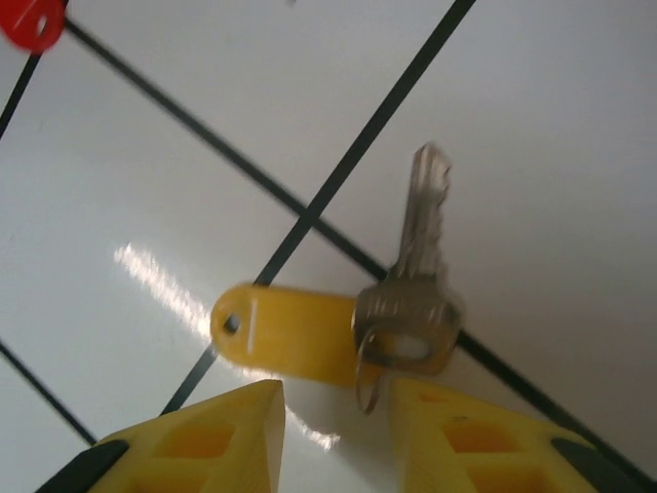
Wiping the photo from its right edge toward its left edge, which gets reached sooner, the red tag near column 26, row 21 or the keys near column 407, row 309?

the keys

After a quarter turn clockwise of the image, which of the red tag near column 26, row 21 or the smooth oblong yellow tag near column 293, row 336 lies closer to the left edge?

the smooth oblong yellow tag

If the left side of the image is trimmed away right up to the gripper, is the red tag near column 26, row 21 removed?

yes

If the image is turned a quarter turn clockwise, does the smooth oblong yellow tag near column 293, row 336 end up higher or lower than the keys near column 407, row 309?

higher

